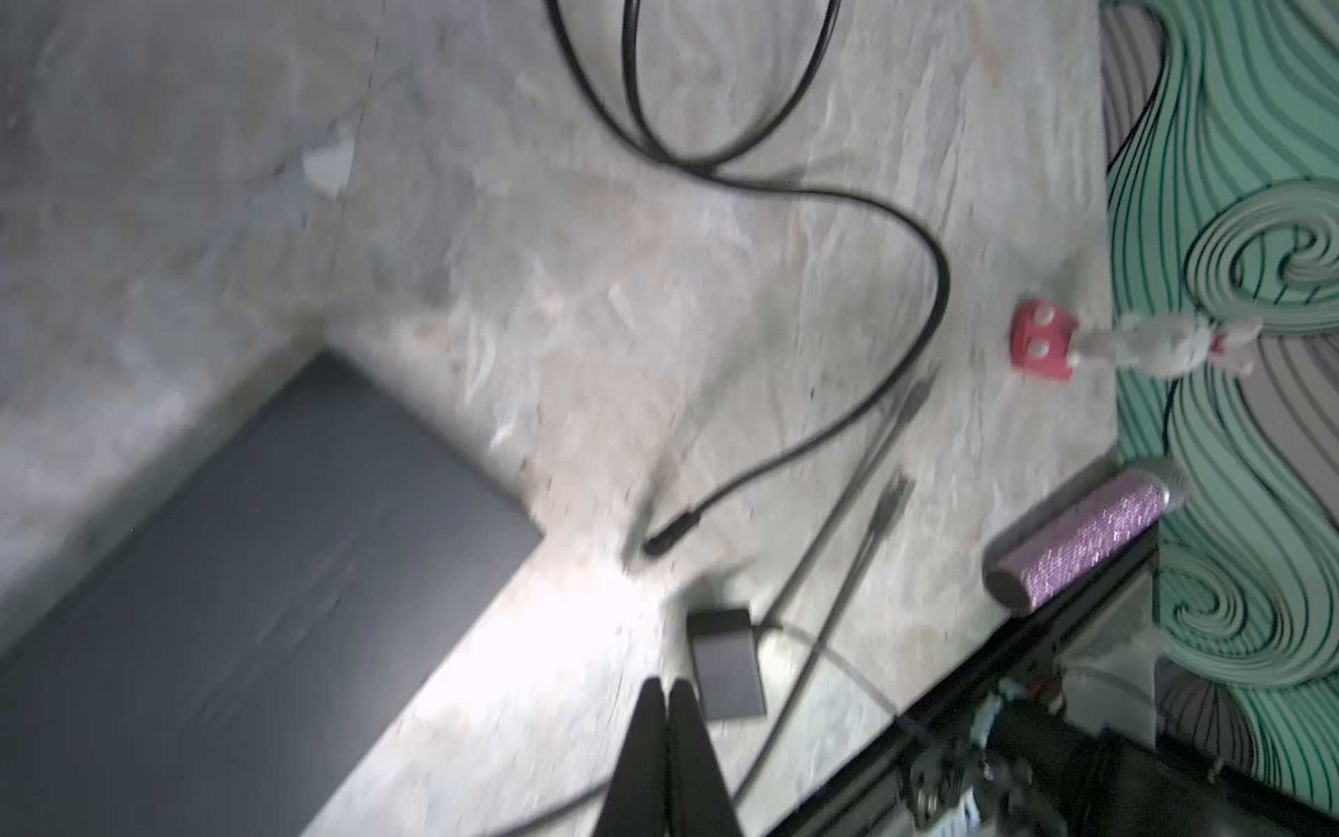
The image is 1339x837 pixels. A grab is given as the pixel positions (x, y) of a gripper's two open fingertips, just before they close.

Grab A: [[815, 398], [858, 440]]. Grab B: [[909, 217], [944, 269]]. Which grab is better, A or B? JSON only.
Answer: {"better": "A", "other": "slips"}

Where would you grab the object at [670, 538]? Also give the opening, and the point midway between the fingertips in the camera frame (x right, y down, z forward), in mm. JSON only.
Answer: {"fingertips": [[824, 401], [853, 437]], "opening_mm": 33, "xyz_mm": [111, -6, 290]}

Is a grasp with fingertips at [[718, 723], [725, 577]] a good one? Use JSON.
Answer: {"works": true}

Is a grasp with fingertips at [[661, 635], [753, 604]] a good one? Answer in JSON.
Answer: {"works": true}

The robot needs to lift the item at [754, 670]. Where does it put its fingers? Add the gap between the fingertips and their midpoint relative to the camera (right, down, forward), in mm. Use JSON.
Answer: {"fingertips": [[708, 721], [710, 591]], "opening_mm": 71, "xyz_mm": [27, 117, 259]}

